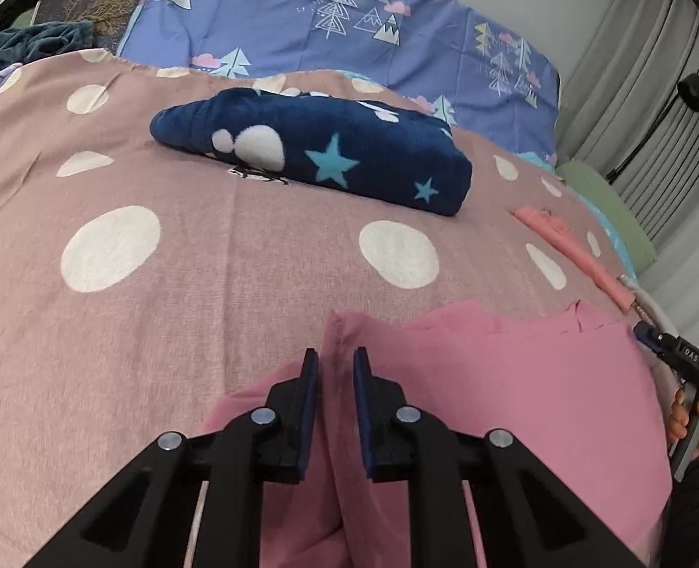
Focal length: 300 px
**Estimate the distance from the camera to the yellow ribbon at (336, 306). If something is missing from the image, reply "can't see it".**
can't see it

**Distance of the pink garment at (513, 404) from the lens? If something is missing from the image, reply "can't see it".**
16.7 cm.

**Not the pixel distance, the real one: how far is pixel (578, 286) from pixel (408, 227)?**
24.0 cm.

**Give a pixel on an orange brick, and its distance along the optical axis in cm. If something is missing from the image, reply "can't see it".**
can't see it

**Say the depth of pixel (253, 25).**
54.5 cm.

